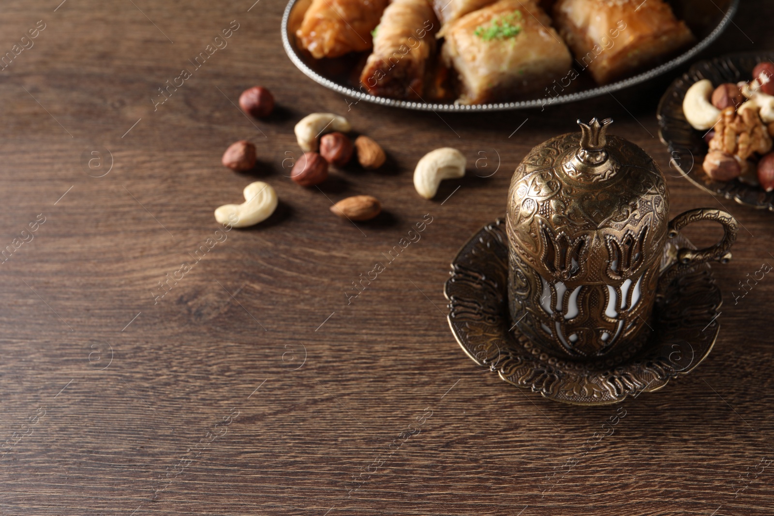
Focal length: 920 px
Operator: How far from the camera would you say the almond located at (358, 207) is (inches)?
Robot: 17.3 in
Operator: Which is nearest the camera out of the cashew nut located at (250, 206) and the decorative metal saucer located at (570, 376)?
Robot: The decorative metal saucer
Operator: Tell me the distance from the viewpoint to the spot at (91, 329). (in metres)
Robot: 0.412 m
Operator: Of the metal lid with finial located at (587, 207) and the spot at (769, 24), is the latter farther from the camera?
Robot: Yes
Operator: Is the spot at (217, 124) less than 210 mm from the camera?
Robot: No
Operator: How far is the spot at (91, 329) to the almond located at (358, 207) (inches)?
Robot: 5.3 in
